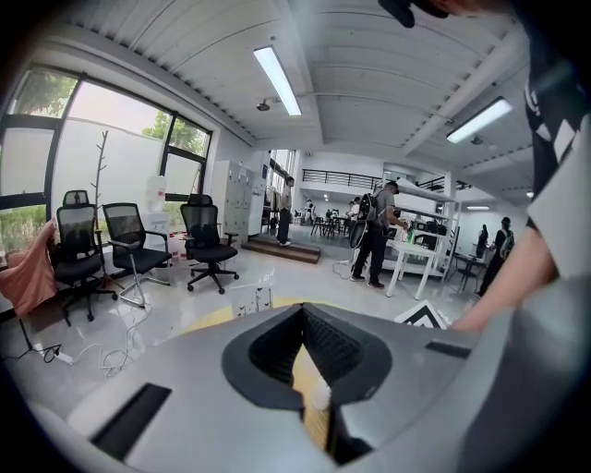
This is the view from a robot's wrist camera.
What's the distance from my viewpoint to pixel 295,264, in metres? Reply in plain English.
Along the camera's viewing axis, pixel 295,264 is 2.66 metres out.

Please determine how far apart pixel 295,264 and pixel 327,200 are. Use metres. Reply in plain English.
In the real scene, pixel 295,264 and pixel 327,200 are separated by 2.94 metres, point to point.

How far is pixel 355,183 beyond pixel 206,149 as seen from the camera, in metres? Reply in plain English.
The depth of pixel 355,183 exceeds that of pixel 206,149 by 1.86 metres.

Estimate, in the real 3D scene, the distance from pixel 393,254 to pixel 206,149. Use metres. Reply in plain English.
The Euclidean distance from pixel 393,254 to pixel 206,149 measures 5.11 metres.

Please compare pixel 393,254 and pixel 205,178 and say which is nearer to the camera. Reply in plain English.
Of pixel 393,254 and pixel 205,178, nearest the camera position is pixel 205,178.

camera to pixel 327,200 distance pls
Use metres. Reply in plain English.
Pixel 327,200 is at a depth of 4.71 metres.

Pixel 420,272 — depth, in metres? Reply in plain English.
The camera sees pixel 420,272 at a depth of 2.42 metres.

